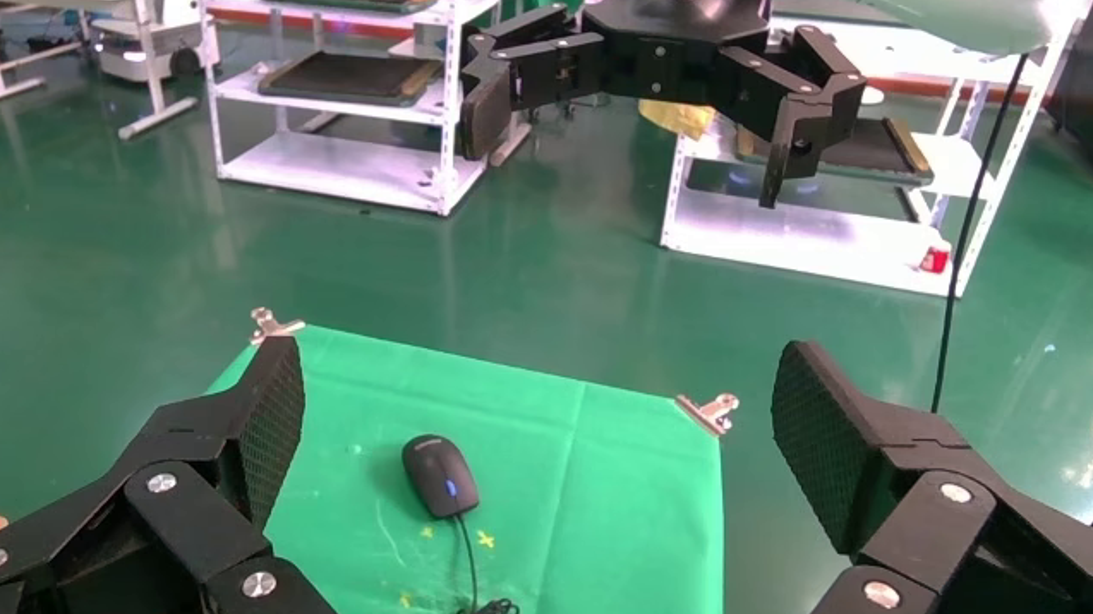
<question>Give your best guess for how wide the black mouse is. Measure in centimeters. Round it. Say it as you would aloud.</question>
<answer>Six centimetres</answer>
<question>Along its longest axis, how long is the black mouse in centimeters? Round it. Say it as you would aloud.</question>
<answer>Nine centimetres</answer>
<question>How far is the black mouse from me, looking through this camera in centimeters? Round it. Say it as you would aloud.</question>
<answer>Seventy-four centimetres</answer>
